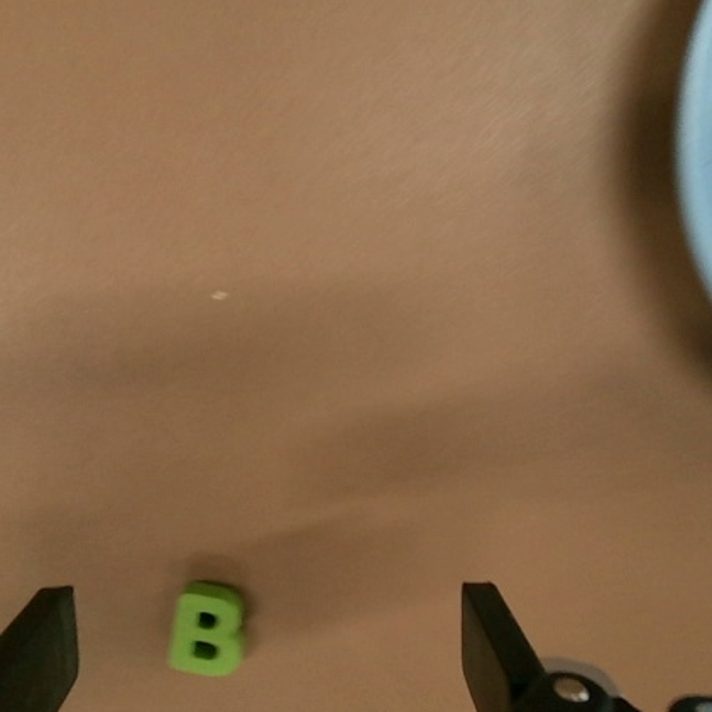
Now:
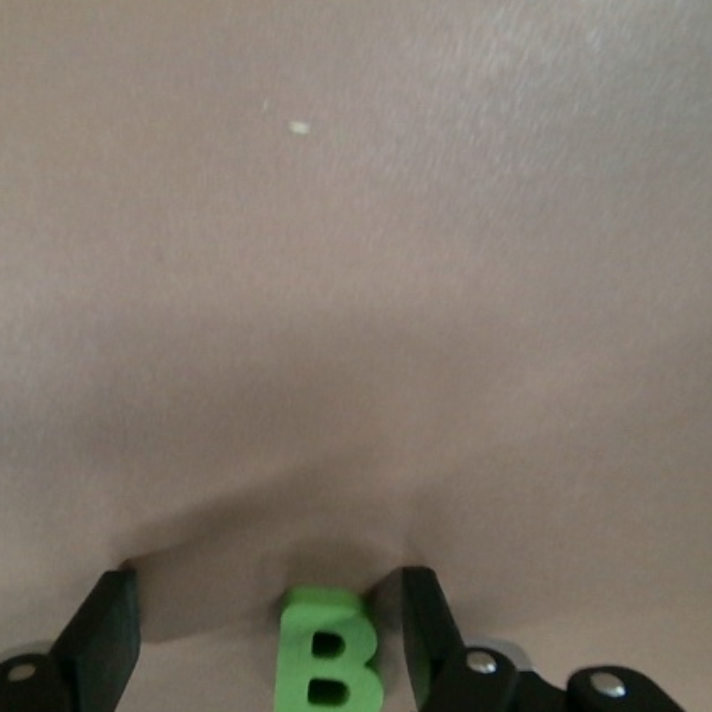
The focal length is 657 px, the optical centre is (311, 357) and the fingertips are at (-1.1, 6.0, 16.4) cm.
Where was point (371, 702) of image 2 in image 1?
[232, 660]
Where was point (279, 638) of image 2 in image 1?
[176, 613]
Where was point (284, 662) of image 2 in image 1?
[179, 629]
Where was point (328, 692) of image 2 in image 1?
[206, 650]
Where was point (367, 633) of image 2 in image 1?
[235, 614]
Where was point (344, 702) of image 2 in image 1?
[215, 658]
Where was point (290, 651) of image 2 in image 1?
[183, 623]
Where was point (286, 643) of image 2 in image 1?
[181, 617]
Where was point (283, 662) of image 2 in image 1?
[178, 629]
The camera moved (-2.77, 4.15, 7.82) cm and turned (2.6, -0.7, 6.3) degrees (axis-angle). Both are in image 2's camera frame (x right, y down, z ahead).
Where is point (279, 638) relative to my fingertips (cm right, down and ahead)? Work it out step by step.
Same point in image 1: (176, 613)
Lens distortion: small
With the camera's turn undone = (176, 613) rotated by (-2.6, 0.7, -6.3) degrees = (213, 661)
Shift in x = 213 - 279 = -66 px
Pixels from centre = 213 - 311 = -98 px
Depth = (focal length * move right - pixels from centre * move ahead) / shift = (657 * (-2.77) - (-98) * 7.82) / (-66) = (-1819.89 - (-766.36)) / (-66) = -1053.53 / (-66) = 16.0 cm
Right of the camera = (x - centre x) * depth / focal length = (279 - 311) * 16.0 / 657 = -0.8 cm
Down from the camera = (y - centre y) * depth / focal length = (638 - 357) * 16.0 / 657 = 6.8 cm
Offset = (right, down, depth) - fingertips = (-0.8, 6.8, 16.0) - (-1.1, 6.0, 16.4) = (0.3, 0.8, -0.4) cm
Between the fingers? yes
